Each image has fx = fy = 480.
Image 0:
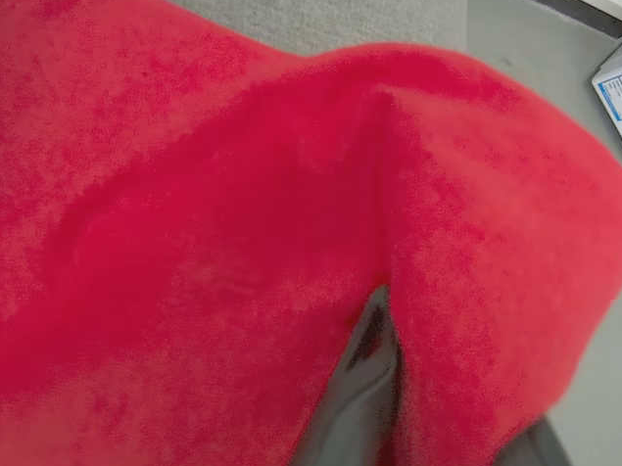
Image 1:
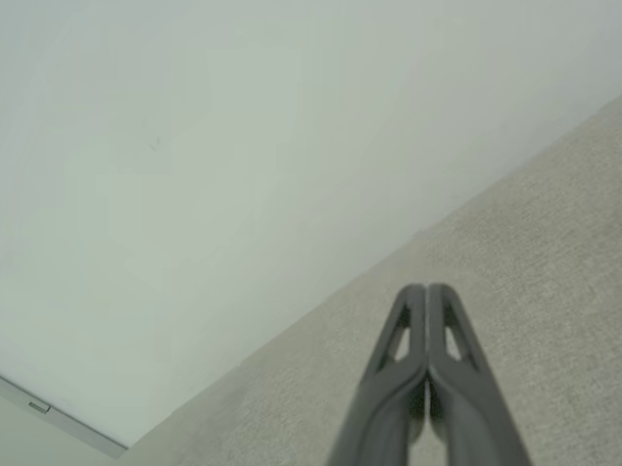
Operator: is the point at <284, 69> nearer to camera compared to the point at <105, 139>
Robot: Yes
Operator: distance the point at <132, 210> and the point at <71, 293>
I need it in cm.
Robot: 23.0
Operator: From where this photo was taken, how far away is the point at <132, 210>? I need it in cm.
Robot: 79.7
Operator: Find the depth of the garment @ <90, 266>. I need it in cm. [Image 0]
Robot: 14.2
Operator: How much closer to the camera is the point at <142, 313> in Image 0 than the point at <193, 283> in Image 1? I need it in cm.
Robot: 70.9
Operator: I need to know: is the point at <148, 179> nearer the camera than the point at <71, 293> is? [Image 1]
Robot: Yes
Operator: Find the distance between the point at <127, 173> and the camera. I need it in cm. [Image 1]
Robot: 76.8
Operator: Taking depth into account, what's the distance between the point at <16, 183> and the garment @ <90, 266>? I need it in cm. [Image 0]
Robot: 2.8
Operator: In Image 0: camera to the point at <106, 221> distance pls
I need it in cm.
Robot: 14.3
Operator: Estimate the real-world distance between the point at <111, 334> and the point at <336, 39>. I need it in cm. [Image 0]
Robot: 11.4
